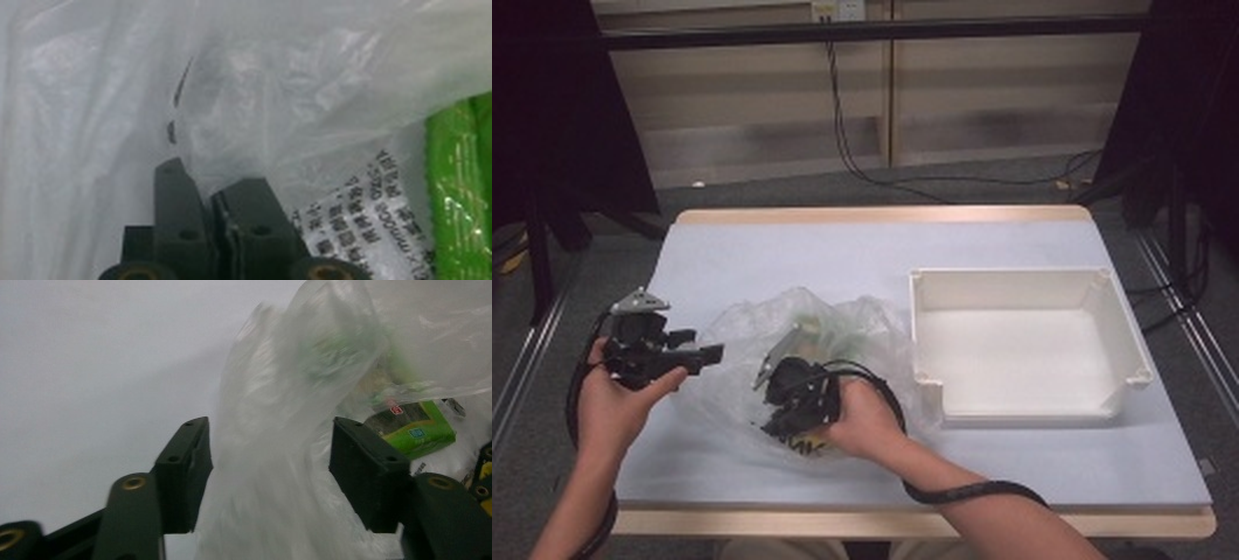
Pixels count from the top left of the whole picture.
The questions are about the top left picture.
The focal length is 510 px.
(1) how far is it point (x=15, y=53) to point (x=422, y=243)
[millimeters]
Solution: 108
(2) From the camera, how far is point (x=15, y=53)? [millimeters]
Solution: 131
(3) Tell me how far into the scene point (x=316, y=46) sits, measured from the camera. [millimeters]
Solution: 120
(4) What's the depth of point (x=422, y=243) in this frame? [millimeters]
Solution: 100
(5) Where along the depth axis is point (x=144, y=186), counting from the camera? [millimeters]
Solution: 106
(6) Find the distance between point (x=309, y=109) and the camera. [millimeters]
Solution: 113
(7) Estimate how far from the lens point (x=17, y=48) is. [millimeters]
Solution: 131
